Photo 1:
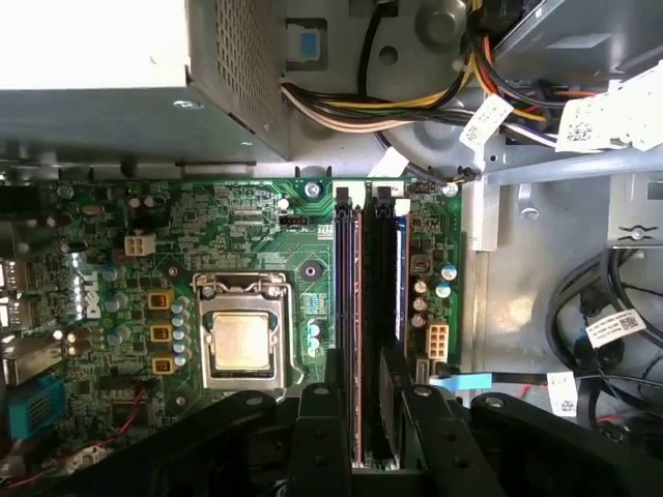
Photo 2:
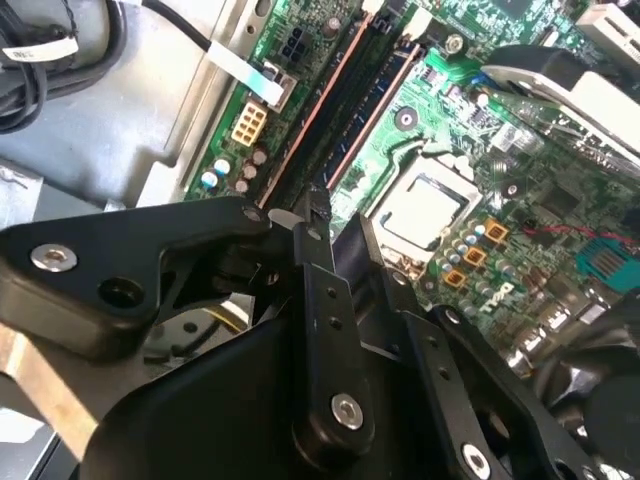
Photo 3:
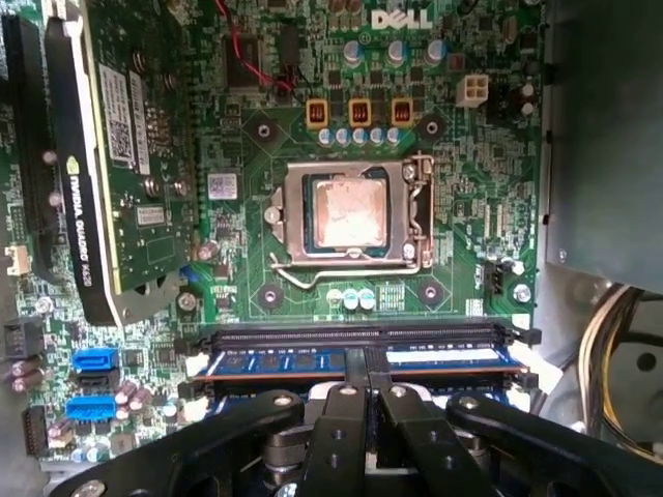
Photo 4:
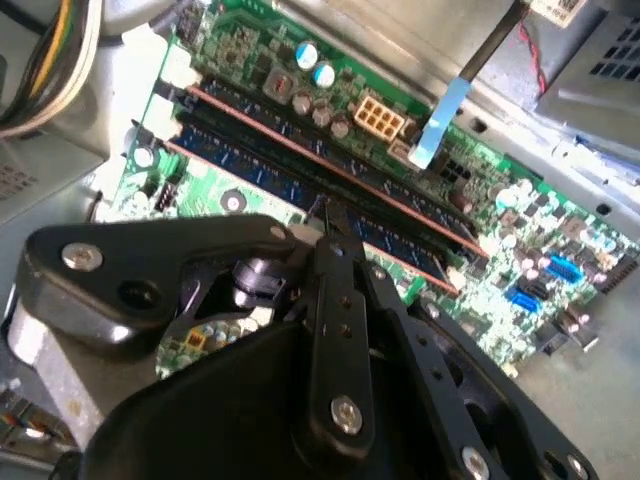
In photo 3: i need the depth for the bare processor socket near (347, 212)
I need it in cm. 18.2 cm.
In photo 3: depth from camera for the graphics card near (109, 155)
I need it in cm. 11.5 cm.
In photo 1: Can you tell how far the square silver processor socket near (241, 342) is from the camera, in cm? 22.2 cm.
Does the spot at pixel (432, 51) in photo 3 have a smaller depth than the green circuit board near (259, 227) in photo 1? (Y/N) Y.
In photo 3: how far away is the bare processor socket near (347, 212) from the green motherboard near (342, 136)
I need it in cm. 3.3 cm.
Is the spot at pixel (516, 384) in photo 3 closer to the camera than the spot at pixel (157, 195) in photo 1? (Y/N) Y.
